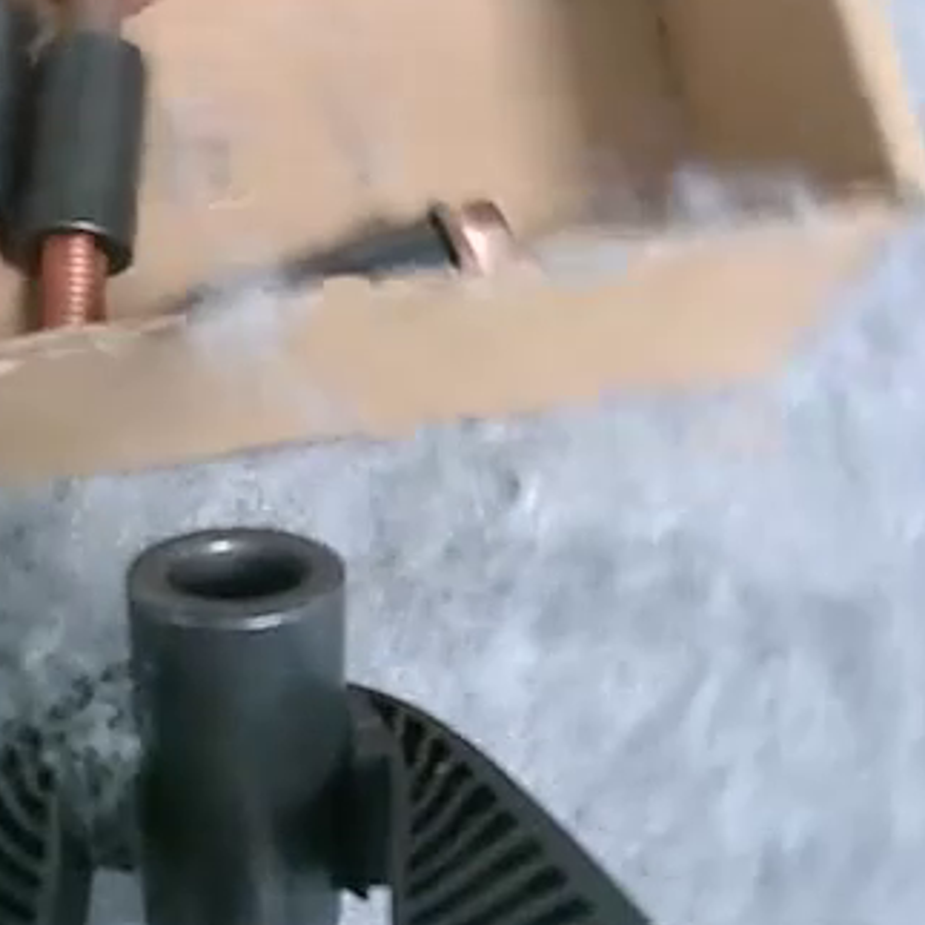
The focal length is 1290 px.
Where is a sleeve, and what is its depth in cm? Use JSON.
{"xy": [236, 640], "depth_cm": 10.1}
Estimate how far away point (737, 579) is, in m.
0.18
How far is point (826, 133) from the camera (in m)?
0.17
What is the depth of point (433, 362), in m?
0.17
